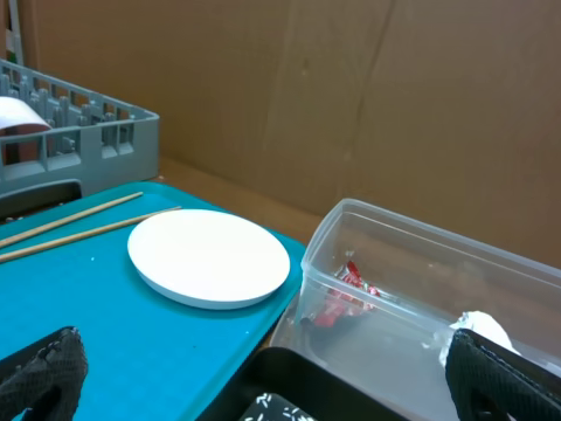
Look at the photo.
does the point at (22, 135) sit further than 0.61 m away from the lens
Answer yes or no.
no
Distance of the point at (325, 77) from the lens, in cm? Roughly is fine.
Roughly 58 cm from the viewpoint.
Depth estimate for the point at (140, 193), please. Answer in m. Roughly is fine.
It's 0.56 m away.
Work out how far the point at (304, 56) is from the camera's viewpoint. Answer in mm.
584 mm.
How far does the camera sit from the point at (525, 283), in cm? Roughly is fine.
I'd say 41 cm.
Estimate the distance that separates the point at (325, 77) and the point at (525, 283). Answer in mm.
Estimated: 380 mm.
